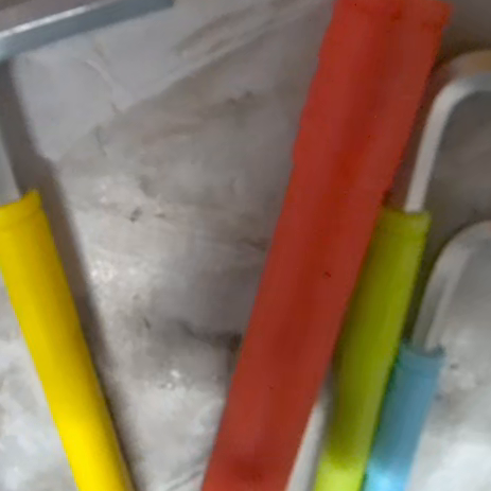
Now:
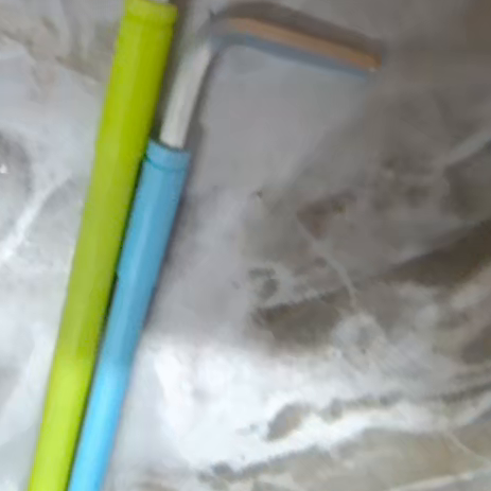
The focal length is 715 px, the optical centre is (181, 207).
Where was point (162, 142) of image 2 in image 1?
[415, 348]
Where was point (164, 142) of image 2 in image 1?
[418, 348]
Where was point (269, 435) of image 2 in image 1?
out of view
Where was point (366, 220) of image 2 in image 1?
out of view
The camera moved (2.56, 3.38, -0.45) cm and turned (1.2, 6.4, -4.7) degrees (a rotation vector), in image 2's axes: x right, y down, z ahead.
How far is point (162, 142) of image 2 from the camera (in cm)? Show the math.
Same point in image 1: (415, 348)
Lens distortion: small, but non-square pixels can throw off triangulation
Depth by eye ≈ 11.5 cm
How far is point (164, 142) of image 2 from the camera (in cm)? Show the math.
Same point in image 1: (418, 348)
Lens distortion: small, but non-square pixels can throw off triangulation
Depth by eye ≈ 11.5 cm
